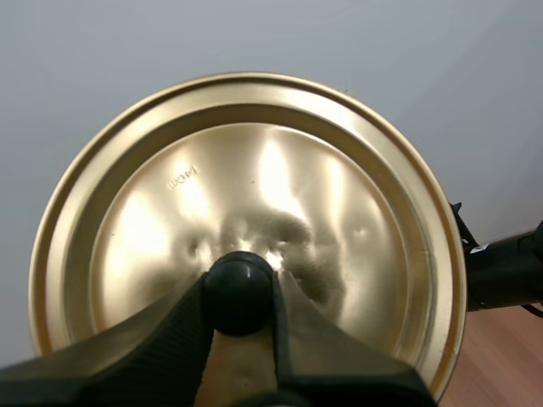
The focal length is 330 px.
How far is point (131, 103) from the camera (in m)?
0.347
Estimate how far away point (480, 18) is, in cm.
41.1
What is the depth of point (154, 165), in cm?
14.7
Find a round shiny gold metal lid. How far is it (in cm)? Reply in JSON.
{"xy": [272, 165], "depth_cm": 14.7}
